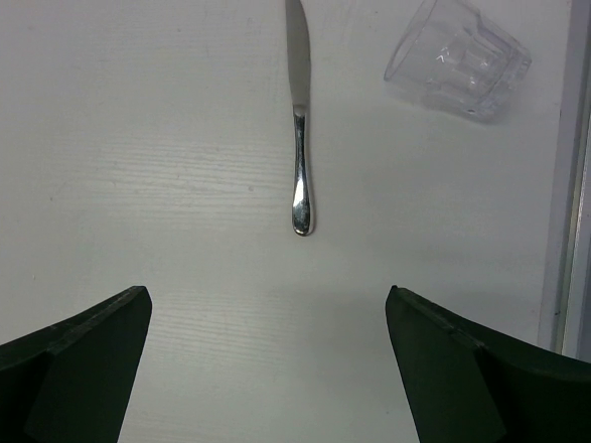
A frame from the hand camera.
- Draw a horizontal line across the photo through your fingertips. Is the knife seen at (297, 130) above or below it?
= above
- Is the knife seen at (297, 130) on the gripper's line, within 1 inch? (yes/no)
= no
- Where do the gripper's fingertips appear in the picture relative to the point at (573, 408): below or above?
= above
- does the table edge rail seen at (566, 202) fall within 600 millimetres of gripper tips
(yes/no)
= yes
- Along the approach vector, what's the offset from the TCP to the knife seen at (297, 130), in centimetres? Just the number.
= 17.7
